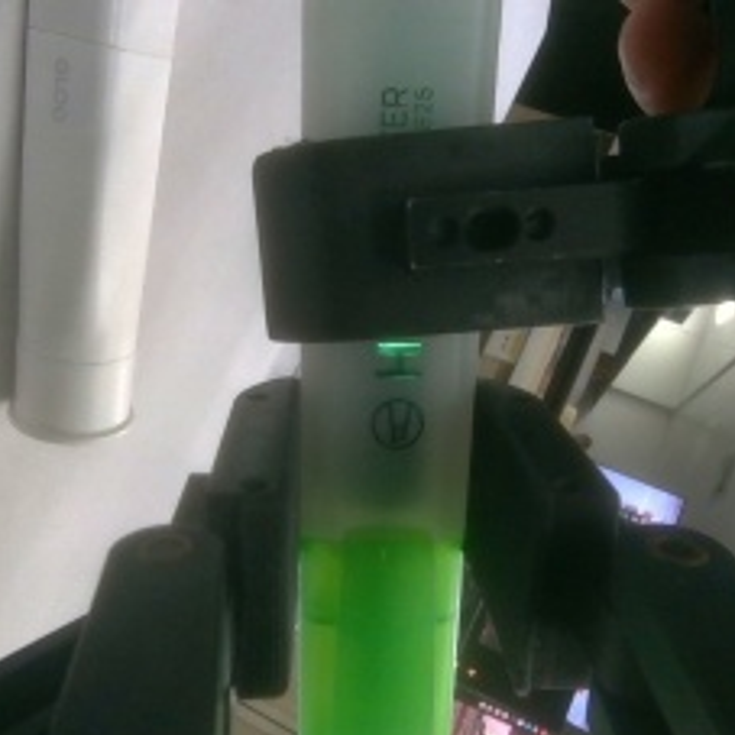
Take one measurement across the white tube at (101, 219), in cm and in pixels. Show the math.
True size ~ 2.4 cm
Edge pixels: (21, 211), (149, 224)
Apparent size = sqrt((149 - 21)**2 + (224 - 211)**2) = 129 px
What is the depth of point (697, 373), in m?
3.965
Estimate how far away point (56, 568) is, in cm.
20.1
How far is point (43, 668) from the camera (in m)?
0.065
